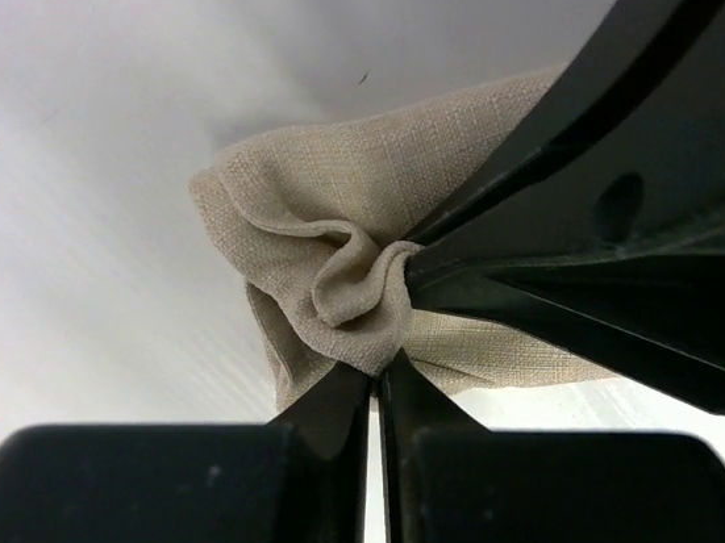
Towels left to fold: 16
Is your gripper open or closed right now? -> The gripper is closed, with its fingertips nearly together and pinching the material.
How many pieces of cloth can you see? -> Just one.
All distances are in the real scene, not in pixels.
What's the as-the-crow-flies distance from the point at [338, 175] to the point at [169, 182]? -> 51 mm
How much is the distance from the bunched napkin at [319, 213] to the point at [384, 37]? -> 44 mm
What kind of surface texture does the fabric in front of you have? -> It has a visible woven texture with fine crossing threads.
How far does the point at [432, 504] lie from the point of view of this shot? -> 35 mm
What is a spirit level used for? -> A spirit level is used to check whether a surface is perfectly horizontal or vertical.
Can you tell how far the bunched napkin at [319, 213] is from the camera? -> 125 mm
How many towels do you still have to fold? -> There are 16 towels left to fold.
